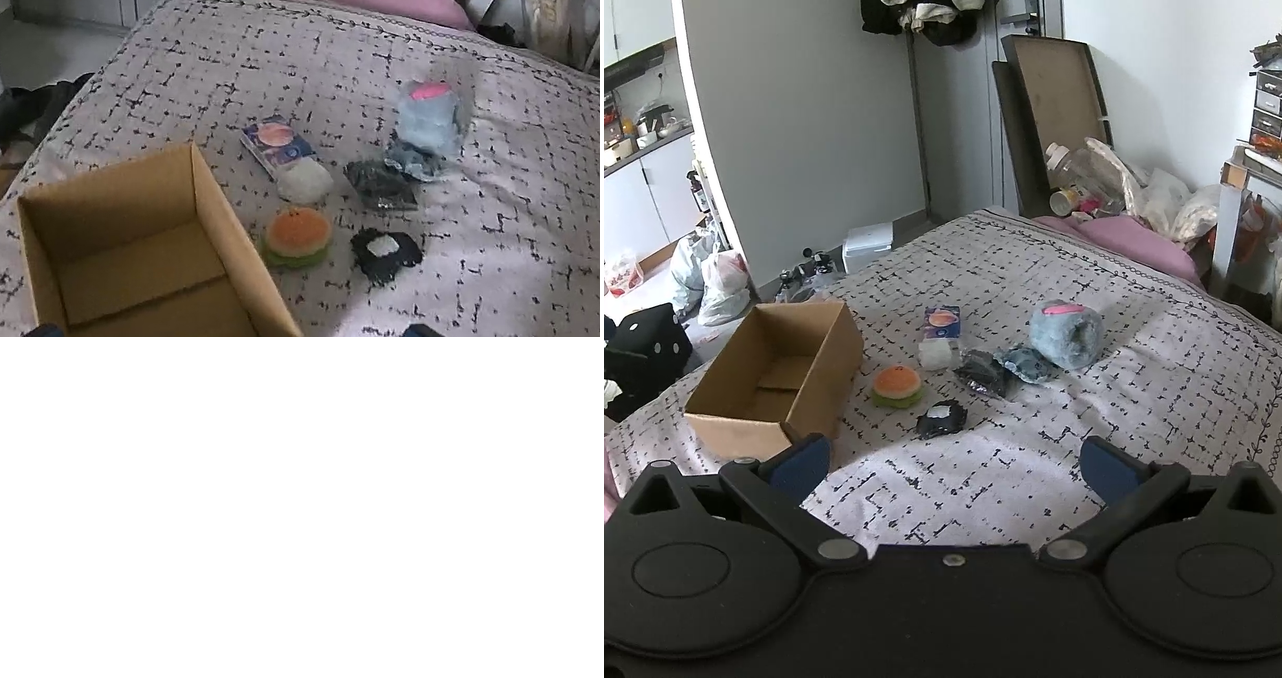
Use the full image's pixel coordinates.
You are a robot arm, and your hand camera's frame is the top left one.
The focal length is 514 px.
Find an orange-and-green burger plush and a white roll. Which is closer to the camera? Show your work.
Orange-and-green burger plush: pixel (297, 238), depth: about 43.8 cm
White roll: pixel (305, 183), depth: about 48.6 cm
Depths: 43.8 < 48.6
Closer: orange-and-green burger plush
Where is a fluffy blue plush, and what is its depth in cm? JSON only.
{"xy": [431, 120], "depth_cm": 50.0}
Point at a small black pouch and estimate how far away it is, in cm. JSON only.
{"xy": [386, 254], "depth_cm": 42.6}
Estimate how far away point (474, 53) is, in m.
0.666
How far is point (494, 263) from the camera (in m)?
0.431
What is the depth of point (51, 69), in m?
1.439
